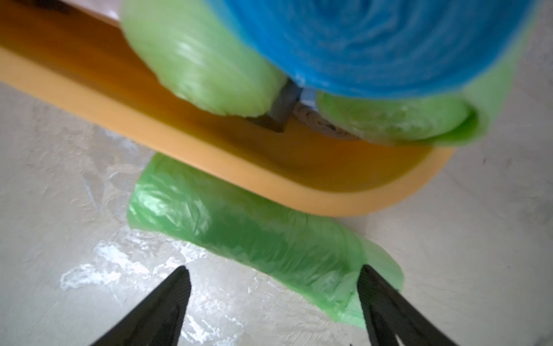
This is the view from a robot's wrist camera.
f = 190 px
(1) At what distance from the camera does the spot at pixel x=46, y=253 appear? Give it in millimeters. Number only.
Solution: 121
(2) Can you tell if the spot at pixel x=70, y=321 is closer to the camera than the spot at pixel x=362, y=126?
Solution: no
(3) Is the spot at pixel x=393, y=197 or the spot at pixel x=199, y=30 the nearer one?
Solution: spot at pixel x=199, y=30
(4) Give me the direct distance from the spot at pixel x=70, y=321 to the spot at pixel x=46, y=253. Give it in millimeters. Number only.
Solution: 44
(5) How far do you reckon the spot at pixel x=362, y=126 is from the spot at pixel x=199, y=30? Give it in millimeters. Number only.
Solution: 58
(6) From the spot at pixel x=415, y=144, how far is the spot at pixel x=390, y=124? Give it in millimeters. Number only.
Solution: 19
